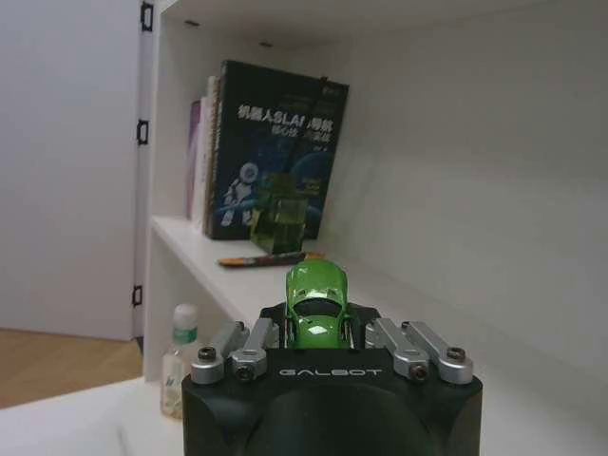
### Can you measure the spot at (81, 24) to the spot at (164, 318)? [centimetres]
169.9

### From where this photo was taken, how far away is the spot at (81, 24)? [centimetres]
172.4

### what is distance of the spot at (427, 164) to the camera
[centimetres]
46.5

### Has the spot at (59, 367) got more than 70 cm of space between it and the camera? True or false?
true

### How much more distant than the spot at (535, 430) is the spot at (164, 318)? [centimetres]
46.6

